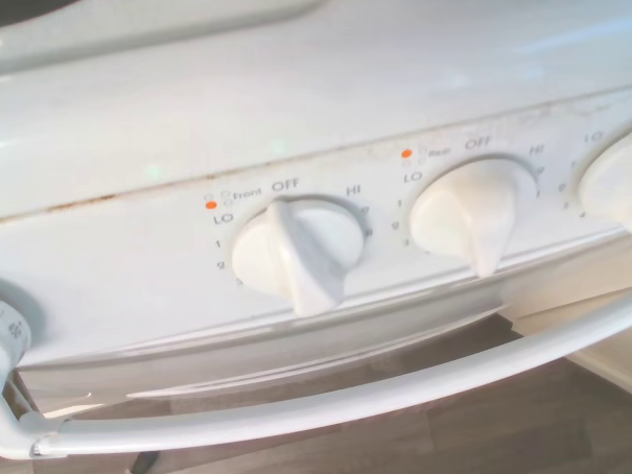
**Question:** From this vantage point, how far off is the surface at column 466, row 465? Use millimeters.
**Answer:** 1097

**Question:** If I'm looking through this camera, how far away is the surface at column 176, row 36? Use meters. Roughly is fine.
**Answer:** 0.20

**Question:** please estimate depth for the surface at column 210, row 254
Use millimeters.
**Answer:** 234

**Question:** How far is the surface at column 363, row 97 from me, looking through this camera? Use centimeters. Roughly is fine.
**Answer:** 19

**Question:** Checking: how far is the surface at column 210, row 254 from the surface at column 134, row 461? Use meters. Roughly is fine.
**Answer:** 0.96

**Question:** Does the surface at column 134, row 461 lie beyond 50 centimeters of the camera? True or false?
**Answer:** True.

